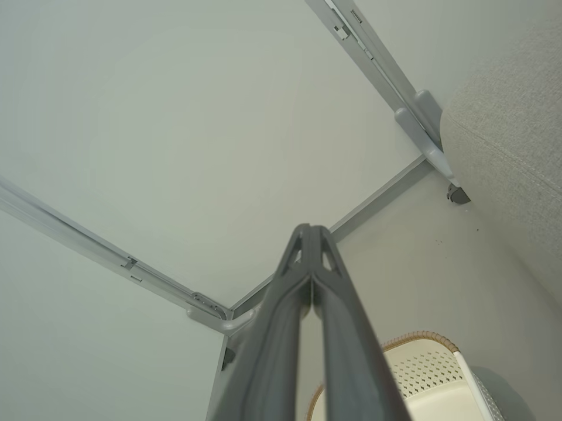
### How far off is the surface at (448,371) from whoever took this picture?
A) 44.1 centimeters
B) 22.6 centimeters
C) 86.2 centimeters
A

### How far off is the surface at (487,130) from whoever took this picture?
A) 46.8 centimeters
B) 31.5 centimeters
B

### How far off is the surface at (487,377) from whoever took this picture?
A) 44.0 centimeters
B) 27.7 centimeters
A

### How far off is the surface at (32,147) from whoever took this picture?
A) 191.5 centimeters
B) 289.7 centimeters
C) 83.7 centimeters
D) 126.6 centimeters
C

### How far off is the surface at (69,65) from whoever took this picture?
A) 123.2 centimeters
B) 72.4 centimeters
B

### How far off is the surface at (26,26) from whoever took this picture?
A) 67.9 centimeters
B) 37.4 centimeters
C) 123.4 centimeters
A

